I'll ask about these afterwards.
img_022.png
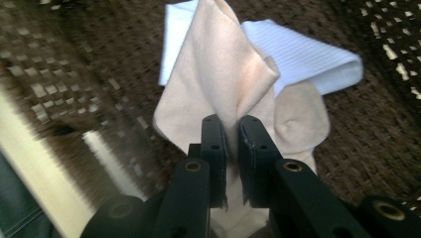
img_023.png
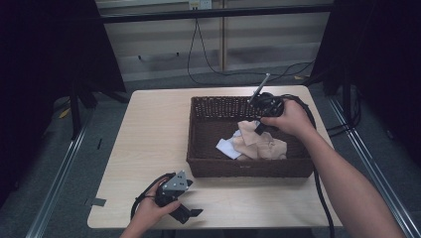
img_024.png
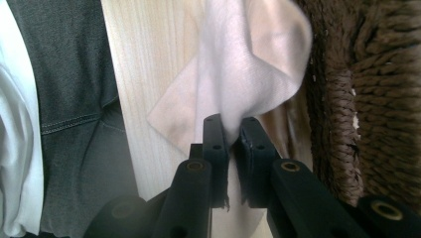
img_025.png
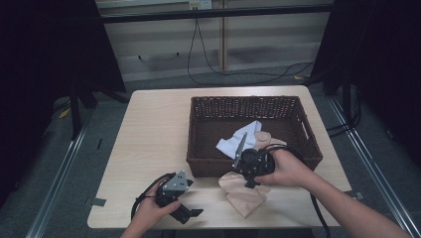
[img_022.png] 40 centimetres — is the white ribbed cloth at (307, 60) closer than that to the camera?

Yes

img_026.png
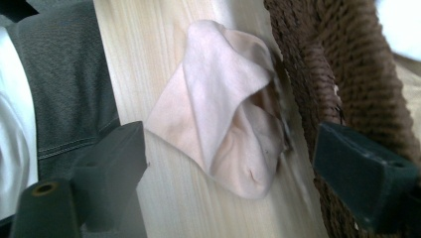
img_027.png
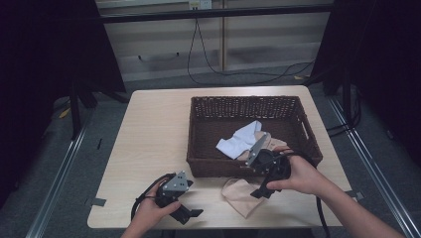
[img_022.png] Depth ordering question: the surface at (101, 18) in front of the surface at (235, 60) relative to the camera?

No

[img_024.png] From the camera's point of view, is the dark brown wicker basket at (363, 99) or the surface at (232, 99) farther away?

The surface at (232, 99)

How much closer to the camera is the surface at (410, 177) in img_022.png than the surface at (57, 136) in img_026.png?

5.8 centimetres

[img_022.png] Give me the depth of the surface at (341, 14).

21.3 centimetres

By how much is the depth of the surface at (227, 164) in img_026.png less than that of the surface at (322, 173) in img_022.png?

6.8 centimetres

